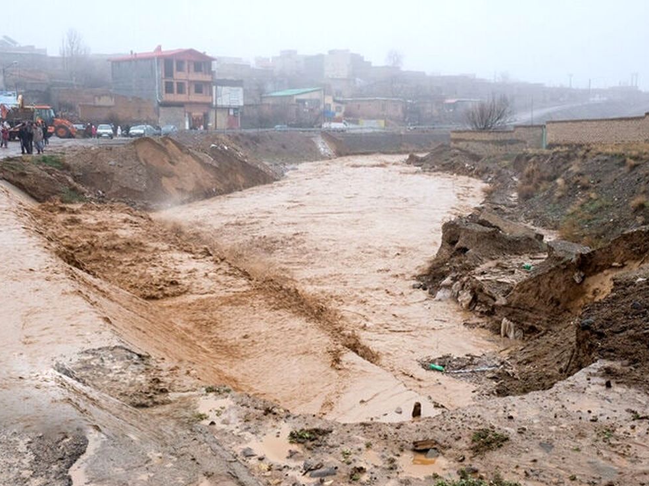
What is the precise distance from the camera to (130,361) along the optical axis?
745 cm

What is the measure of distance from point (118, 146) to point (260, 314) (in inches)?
719

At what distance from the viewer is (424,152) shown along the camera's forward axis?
2401 inches

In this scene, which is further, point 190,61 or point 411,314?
point 190,61

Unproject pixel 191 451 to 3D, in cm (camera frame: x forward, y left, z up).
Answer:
(541, 105, -164)

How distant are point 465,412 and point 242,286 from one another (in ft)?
28.2

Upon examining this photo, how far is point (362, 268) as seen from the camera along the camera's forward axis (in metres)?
17.5

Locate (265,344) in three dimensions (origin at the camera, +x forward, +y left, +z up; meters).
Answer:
(11.24, 0.95, -1.66)

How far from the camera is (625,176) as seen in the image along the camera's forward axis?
23.8 meters

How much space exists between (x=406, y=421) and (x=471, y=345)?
5404mm

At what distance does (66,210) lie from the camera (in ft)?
65.5

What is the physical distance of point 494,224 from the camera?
18.1 m

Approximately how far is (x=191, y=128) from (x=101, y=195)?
33677mm

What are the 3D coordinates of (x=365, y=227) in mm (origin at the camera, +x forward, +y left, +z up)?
(23310, -1372, 520)

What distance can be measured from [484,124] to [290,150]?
1704 centimetres

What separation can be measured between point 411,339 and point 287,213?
14824 mm

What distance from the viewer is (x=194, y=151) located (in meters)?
32.0

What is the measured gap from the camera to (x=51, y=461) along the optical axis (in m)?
4.91

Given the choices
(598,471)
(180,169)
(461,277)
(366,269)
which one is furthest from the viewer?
(180,169)

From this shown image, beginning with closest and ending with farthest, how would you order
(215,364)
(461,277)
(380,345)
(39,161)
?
(215,364)
(380,345)
(461,277)
(39,161)

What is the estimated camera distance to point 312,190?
110 feet

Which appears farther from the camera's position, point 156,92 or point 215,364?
point 156,92

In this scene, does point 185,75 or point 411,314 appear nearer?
point 411,314
